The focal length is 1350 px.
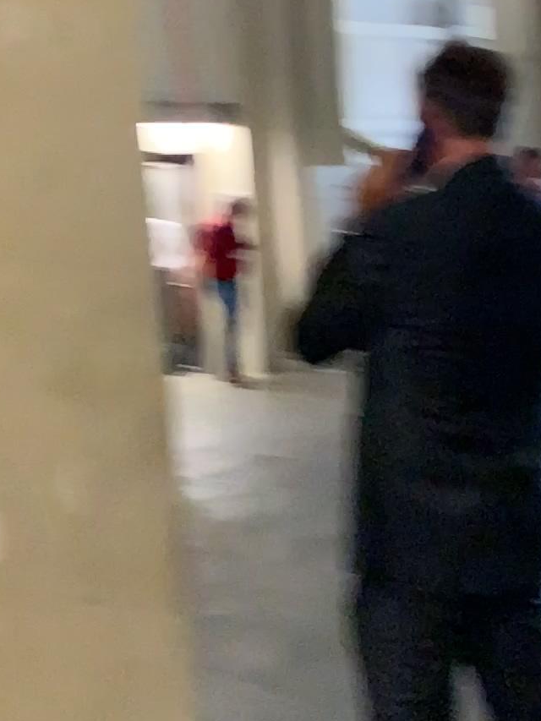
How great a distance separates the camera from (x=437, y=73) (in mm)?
2296

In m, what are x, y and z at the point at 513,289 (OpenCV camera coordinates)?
(0.42, -0.12, 2.29)

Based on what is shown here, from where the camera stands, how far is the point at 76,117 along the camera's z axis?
2.36 m

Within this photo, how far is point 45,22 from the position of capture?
232 centimetres

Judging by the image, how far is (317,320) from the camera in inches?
91.3

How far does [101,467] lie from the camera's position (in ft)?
7.98

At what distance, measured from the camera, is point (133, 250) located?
96.4 inches

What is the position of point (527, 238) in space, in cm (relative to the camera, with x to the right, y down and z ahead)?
(44, -21, 231)

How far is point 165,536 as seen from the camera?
2552mm

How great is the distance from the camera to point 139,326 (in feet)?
8.10

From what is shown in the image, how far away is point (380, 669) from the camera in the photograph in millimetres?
2327

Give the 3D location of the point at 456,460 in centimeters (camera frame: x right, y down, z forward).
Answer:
(32, 17, 230)
